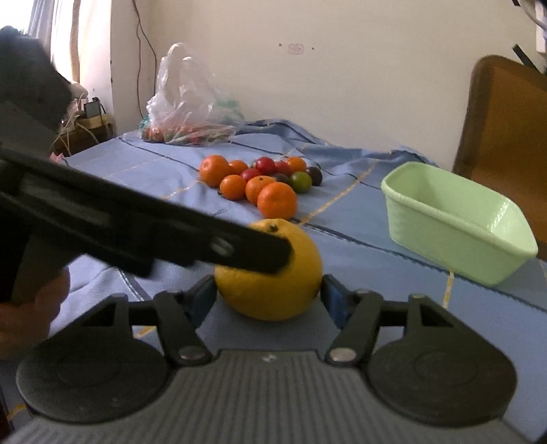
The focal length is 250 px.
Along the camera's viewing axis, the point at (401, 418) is 3 cm out.
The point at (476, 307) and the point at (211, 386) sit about 21 cm from each other.
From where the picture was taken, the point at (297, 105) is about 49 cm away.
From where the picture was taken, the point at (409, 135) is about 39 cm away.
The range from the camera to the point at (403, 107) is 37 cm.
